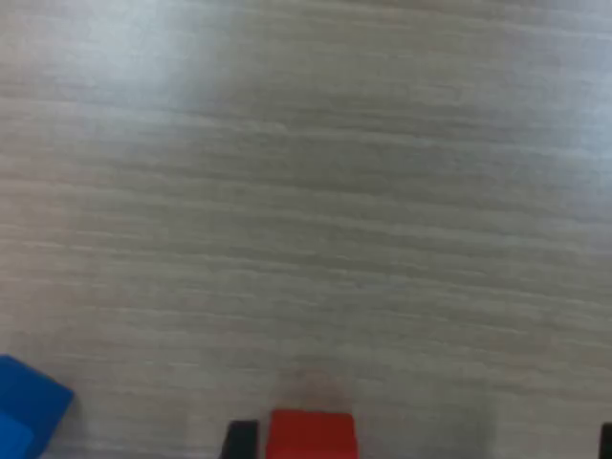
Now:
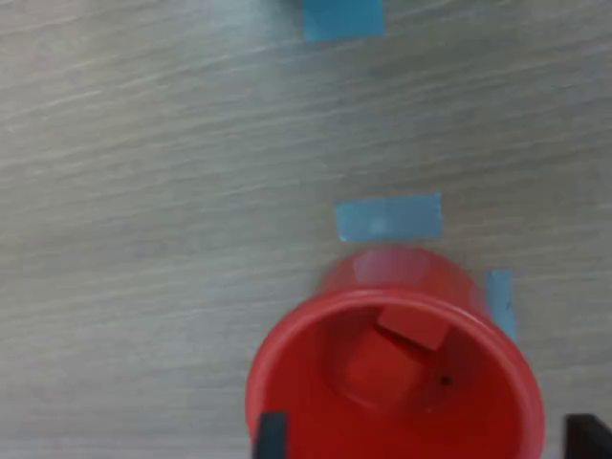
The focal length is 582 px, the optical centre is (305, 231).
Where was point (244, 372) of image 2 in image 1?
out of view
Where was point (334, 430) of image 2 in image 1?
out of view
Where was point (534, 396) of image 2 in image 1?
out of view
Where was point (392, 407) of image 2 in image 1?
out of view
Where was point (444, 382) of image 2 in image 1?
out of view
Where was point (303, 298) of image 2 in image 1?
out of view
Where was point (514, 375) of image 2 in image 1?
out of view
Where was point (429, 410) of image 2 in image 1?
out of view
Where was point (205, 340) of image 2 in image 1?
out of view
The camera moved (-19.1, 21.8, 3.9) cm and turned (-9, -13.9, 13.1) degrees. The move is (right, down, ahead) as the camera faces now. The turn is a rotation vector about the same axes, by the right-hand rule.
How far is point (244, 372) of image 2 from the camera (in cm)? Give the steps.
In image 1: out of view, so can't triangulate
Depth ≈ 28.3 cm
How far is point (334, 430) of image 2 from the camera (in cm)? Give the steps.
In image 1: out of view, so can't triangulate
Depth ≈ 24.0 cm
